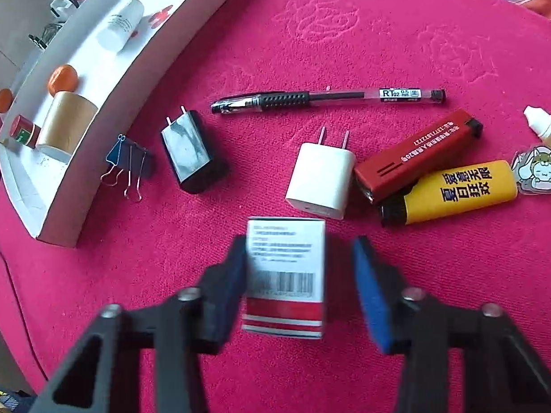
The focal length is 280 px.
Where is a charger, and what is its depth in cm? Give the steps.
Position in the image: (317, 190)
Endpoints: (295, 164), (350, 177)
Apparent span = √((350 - 295)² + (177 - 164)²) = 57 px
True span ≈ 2.6 cm
Depth = focal length · true span / apparent span = 280 · 2.6 / 57 = 12.8 cm
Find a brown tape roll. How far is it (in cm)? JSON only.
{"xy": [71, 112], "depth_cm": 15.7}
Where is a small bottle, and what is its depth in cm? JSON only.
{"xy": [121, 25], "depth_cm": 20.4}
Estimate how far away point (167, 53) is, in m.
0.189
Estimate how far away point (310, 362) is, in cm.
11.4
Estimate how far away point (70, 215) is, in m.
0.150
